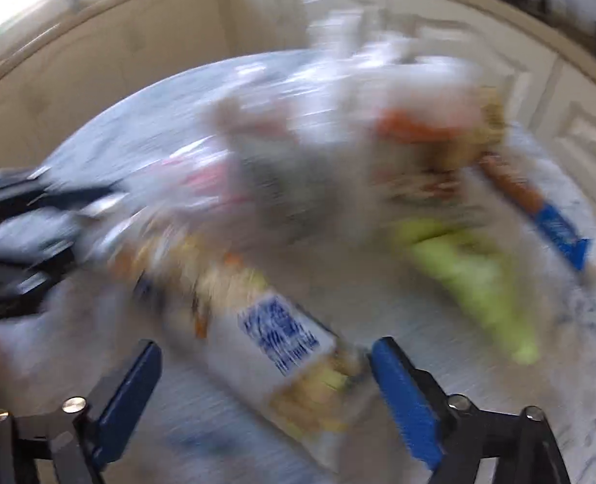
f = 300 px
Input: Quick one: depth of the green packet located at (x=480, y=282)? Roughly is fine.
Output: 10 cm
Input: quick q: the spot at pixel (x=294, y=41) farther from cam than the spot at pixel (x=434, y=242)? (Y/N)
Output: Y
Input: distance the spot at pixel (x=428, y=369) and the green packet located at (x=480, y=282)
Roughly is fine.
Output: 4 cm
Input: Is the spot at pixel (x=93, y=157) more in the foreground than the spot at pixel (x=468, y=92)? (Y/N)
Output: N
